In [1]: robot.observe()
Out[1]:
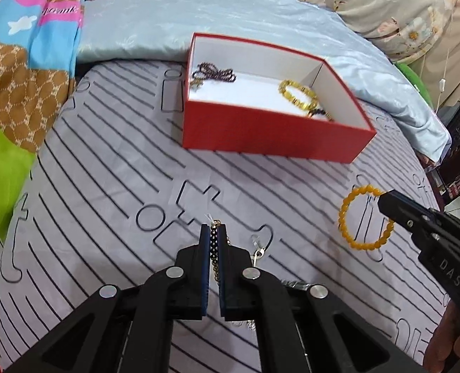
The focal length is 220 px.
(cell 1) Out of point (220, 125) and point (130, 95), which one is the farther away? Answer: Point (130, 95).
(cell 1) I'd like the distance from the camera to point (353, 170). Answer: 10.5 in.
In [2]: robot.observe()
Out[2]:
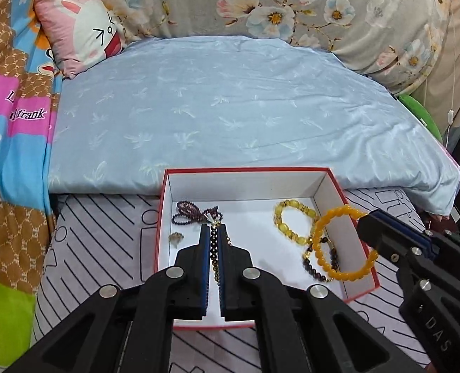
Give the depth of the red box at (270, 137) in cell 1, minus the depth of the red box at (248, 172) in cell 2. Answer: -2.4 in.
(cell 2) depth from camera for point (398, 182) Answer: 14.5 in.
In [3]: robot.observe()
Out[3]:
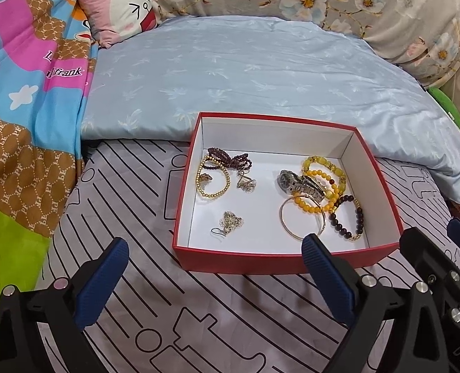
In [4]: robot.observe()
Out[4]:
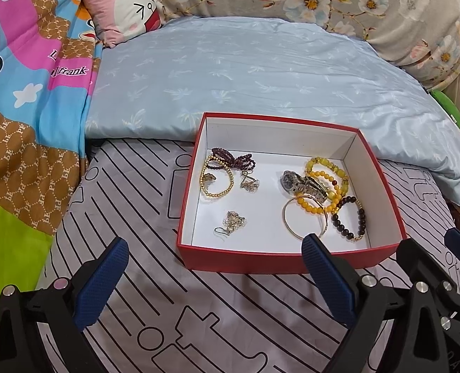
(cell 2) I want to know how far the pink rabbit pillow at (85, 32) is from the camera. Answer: 18.4 in.
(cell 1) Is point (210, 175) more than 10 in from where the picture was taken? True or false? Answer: False.
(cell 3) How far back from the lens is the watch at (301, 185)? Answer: 10.5 in.
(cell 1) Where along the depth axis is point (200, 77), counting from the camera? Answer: 11.7 in.
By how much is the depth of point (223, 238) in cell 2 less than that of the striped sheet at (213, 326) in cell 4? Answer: 2.6 in.
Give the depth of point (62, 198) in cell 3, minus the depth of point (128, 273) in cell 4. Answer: 2.8 in.
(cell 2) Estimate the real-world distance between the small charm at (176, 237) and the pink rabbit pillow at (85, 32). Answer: 28.9 in.
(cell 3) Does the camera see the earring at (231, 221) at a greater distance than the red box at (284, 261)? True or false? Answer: True.
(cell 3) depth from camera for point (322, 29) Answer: 30.6 in.
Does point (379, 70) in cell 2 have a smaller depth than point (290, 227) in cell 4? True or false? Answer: False.
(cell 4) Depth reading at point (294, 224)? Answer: 9.8 in.
